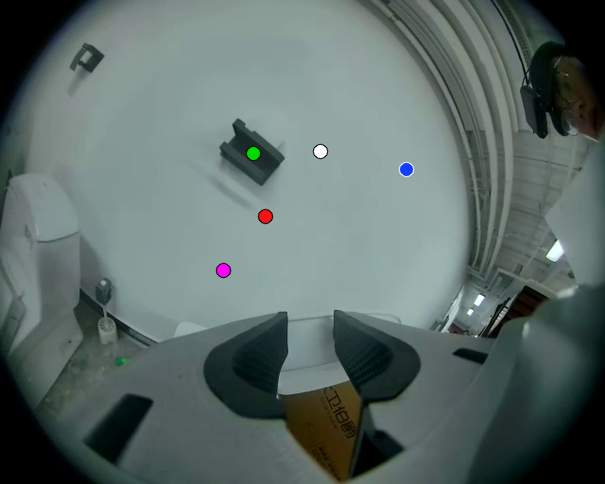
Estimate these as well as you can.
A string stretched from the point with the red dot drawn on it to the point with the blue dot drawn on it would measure 778 millimetres.
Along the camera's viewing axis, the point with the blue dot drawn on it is 639 millimetres out.
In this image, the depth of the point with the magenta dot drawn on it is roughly 472 millimetres.
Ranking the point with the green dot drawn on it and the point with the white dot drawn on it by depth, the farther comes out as the point with the white dot drawn on it.
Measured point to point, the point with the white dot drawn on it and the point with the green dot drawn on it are 244 millimetres apart.
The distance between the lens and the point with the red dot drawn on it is 474 millimetres.
